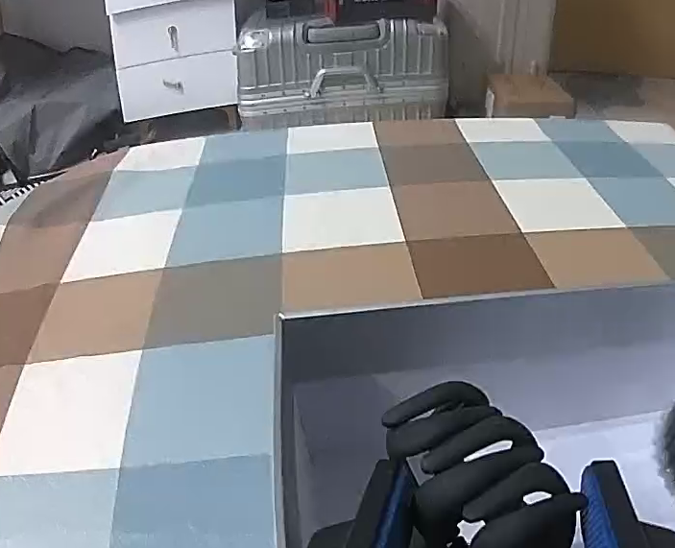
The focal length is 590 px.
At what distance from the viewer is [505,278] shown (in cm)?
27.4

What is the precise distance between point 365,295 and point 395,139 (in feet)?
0.61

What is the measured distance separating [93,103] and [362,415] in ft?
5.38

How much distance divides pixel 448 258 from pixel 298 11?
1.18m

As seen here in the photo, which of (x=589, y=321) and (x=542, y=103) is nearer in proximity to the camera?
(x=589, y=321)

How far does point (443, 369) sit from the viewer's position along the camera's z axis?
6.65 inches

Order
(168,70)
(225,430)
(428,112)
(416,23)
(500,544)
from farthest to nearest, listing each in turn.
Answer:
1. (168,70)
2. (428,112)
3. (416,23)
4. (225,430)
5. (500,544)

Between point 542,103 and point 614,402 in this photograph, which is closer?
point 614,402

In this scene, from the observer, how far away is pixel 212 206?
1.163ft

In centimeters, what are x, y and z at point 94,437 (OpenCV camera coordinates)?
(-9.9, 6.0, 21.5)

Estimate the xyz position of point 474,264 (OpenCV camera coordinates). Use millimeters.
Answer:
(67, -5, 286)

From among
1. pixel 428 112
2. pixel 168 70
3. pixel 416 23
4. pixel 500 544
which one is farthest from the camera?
pixel 168 70

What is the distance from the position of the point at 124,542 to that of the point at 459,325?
0.431 feet

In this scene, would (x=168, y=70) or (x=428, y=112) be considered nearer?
(x=428, y=112)

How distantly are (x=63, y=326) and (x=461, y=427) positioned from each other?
0.23m

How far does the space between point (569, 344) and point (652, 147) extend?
31.9 cm

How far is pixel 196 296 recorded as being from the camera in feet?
0.93

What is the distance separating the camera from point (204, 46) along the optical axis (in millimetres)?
1450

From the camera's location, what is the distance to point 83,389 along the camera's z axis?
0.24 m

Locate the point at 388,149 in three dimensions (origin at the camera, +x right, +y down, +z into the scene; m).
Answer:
(0.033, -0.087, 0.407)

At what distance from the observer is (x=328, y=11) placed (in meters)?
1.24

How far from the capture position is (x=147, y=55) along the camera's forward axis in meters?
1.45

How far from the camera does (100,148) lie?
1.57m
